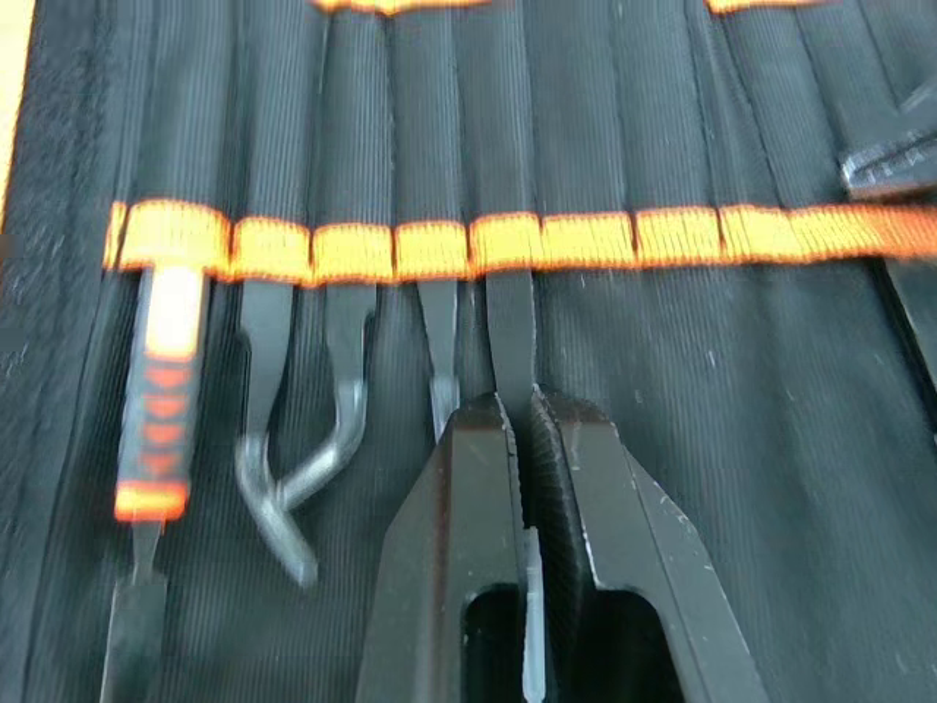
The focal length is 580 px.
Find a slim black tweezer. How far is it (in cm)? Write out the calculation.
Position in the image: (508, 331)
Endpoints: (508, 272), (517, 432)
Apparent size = √((517 - 508)² + (432 - 272)²) = 160 px
Actual size ≈ 3.0 cm
Depth = focal length × actual size / apparent size = 580 × 3.0 / 160 = 10.9 cm
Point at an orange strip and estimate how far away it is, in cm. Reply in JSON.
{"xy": [587, 236], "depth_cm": 10.8}
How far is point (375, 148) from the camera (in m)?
0.113
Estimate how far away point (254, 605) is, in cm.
9.1
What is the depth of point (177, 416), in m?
0.090
